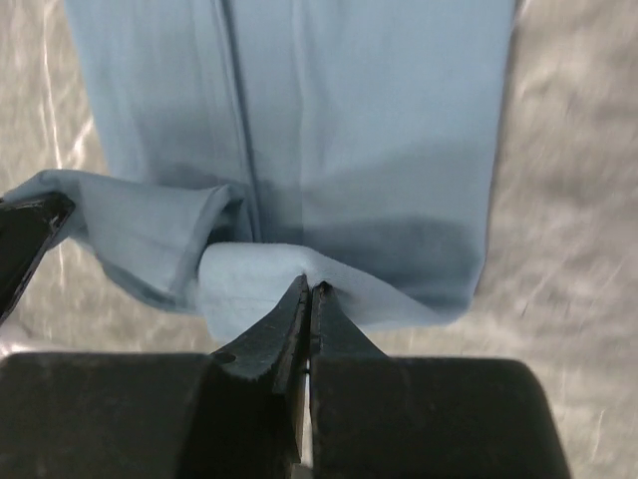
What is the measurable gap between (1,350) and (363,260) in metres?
0.49

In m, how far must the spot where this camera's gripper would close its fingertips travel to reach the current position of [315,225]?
0.09

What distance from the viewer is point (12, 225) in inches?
8.09

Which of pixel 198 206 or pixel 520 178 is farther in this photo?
pixel 198 206

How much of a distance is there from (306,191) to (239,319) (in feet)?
0.27

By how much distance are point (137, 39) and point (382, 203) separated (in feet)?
0.61

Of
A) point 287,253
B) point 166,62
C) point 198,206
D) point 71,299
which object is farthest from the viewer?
point 71,299

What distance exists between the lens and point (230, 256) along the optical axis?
0.19 m

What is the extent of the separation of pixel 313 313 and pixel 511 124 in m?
0.14

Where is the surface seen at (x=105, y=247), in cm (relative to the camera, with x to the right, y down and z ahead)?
(-12.8, 0.6, 22.5)

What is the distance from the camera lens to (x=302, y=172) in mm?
231

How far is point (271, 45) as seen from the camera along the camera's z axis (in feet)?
0.69

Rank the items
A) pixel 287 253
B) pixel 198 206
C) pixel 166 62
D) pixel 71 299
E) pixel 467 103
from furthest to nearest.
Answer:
1. pixel 71 299
2. pixel 166 62
3. pixel 198 206
4. pixel 467 103
5. pixel 287 253

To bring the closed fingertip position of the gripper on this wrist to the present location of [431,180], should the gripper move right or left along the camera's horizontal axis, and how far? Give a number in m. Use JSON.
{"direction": "right", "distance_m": 0.059}

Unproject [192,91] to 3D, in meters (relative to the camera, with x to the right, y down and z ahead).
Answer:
(-0.084, -0.091, 0.243)

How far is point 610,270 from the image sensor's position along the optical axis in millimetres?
185

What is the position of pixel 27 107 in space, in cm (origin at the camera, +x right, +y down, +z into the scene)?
(-24.2, -10.5, 31.3)

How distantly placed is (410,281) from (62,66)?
0.944 ft

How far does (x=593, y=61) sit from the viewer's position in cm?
15.9

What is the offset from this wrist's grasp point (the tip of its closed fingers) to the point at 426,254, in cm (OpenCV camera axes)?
(6.0, -0.9, 6.7)

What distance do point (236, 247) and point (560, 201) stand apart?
156 millimetres

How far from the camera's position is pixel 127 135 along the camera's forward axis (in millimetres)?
279

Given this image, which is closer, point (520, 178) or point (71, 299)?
point (520, 178)

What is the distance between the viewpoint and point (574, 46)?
0.16 meters

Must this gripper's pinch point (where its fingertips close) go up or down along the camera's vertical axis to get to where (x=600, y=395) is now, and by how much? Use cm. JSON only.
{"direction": "down", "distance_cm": 6.7}

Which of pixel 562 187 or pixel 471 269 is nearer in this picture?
pixel 562 187

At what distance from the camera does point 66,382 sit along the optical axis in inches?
1.27
